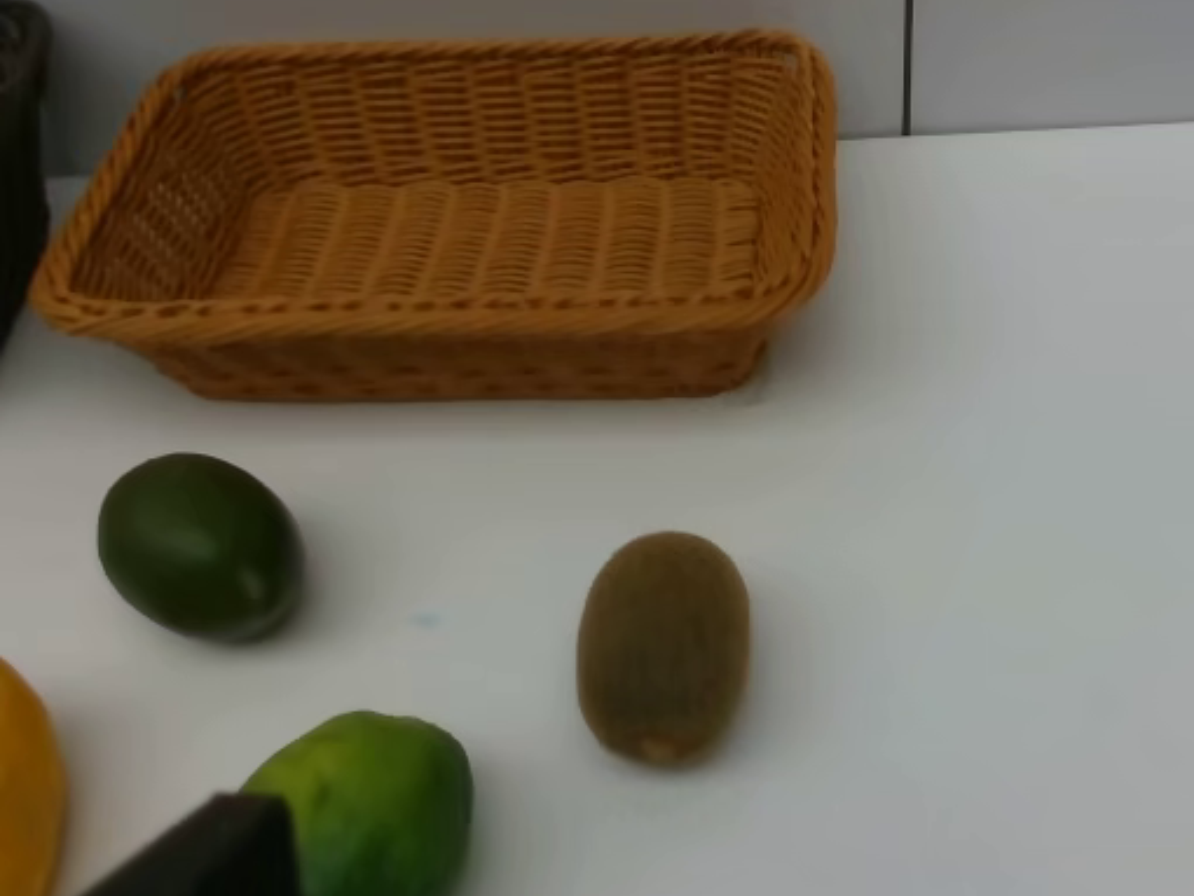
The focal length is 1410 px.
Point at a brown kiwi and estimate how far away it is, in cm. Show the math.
Pixel: (663, 637)
Endpoints: (663, 534), (663, 763)
Apparent size = 763 - 534 = 229 px
Real size: about 7.4 cm
Distance from the camera = focal length * real size / apparent size = 1410 * 7.4 / 229 = 45.6 cm
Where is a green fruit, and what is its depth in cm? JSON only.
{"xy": [378, 789], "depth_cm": 37.8}
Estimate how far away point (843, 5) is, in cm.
63.5
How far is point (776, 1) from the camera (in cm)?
63.5
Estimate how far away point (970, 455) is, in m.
0.531
